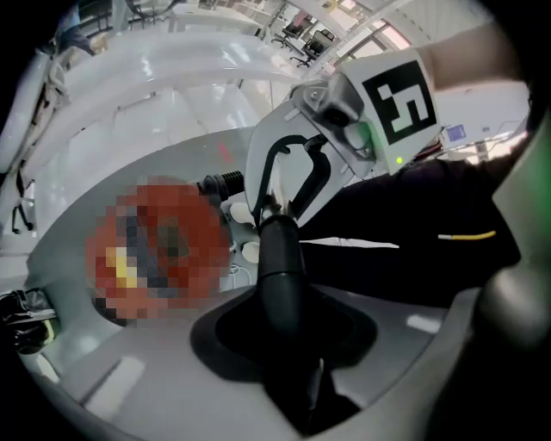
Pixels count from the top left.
**Question:** closer one? the spot at pixel (256, 268) / the spot at pixel (350, 136)
**Answer:** The spot at pixel (350, 136)

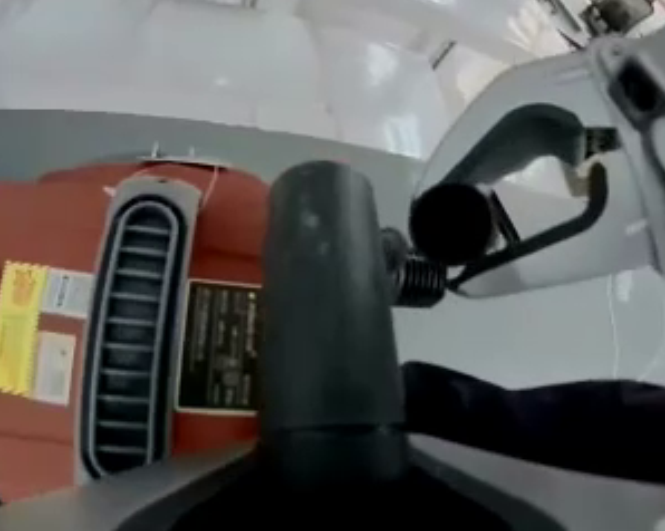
**Question:** closer one? the spot at pixel (224, 159) / the spot at pixel (402, 108)
**Answer:** The spot at pixel (224, 159)

